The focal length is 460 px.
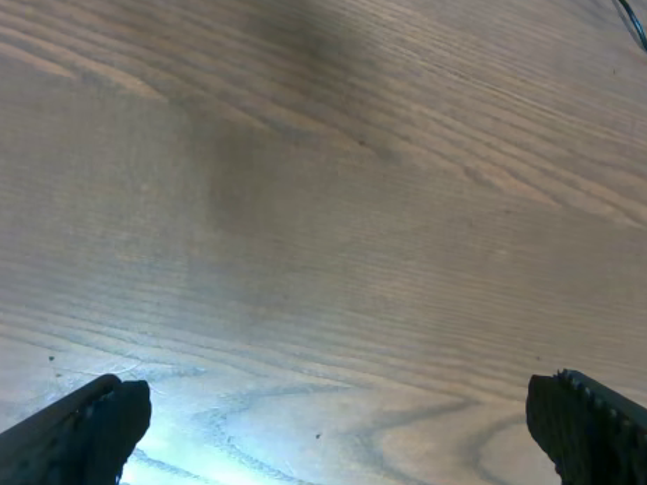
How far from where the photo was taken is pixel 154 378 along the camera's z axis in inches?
12.34

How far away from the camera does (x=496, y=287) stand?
382mm

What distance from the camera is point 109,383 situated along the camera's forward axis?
0.284ft

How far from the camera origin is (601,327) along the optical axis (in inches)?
15.94

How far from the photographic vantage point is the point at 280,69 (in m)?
0.35

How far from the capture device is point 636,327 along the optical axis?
415mm

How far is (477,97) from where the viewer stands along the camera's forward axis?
392mm

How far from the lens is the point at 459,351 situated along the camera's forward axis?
0.37 metres

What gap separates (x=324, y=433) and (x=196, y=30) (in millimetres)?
315

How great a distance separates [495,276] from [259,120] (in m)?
0.23

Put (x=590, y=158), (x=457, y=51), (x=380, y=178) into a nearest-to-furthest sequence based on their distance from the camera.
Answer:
(x=380, y=178)
(x=457, y=51)
(x=590, y=158)

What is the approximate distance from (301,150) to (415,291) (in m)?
0.14

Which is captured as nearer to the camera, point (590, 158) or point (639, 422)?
point (639, 422)

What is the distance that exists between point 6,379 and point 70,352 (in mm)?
39

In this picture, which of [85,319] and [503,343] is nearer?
[85,319]

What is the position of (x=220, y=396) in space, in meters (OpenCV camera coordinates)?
(-0.072, 0.108, 0.323)

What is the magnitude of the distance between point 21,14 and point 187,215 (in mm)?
173

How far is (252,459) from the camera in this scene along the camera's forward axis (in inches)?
12.79

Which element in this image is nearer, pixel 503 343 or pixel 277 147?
pixel 277 147

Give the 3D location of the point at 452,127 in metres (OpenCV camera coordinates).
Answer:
(0.110, -0.098, 0.383)

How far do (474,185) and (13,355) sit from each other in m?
0.36

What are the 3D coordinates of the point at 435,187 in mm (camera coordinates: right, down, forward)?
(94, -46, 375)

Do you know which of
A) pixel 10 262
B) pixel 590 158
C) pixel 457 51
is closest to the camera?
pixel 10 262
